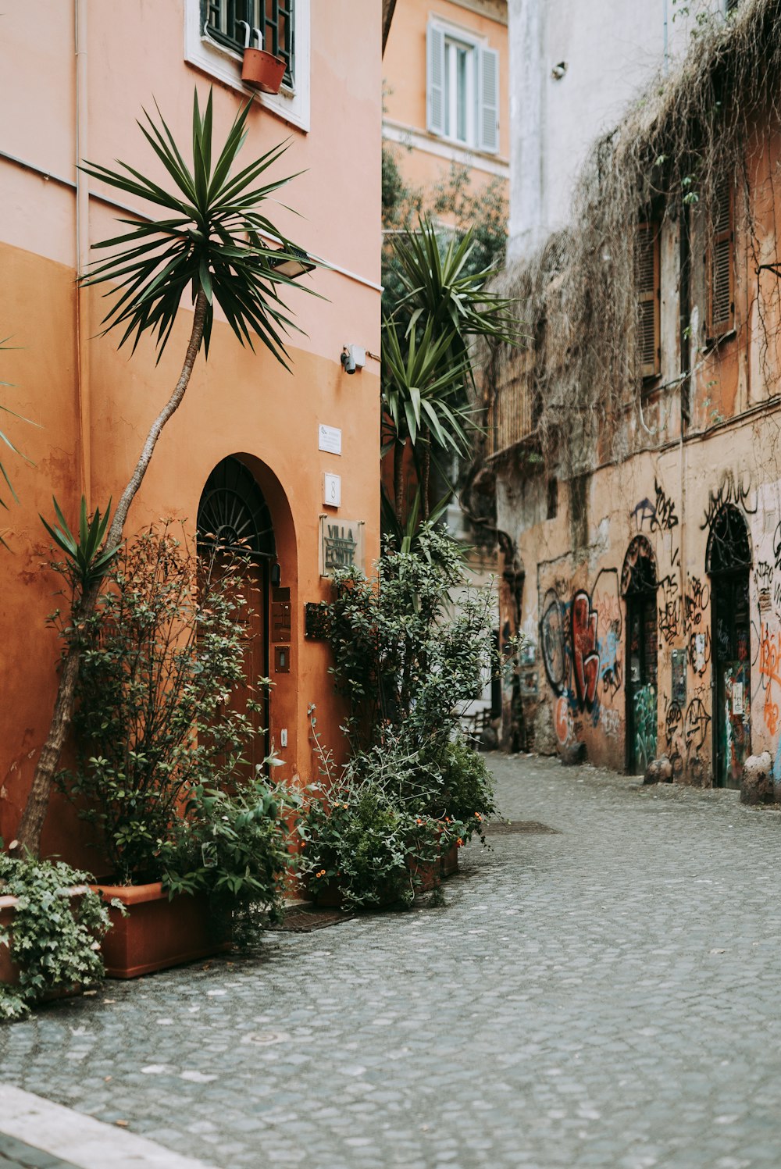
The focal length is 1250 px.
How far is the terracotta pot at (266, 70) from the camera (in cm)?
832.8
